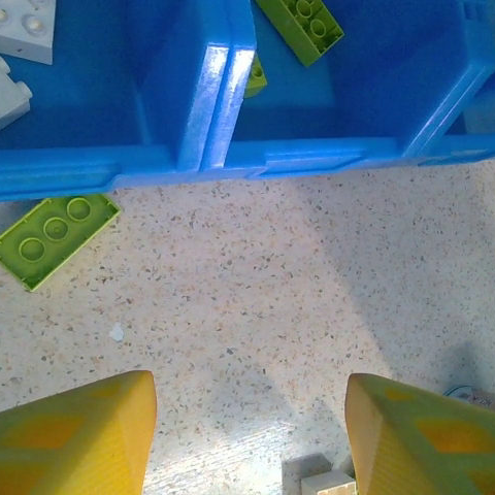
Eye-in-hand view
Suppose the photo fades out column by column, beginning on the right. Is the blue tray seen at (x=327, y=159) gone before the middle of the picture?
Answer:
yes
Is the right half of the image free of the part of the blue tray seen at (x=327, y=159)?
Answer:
no
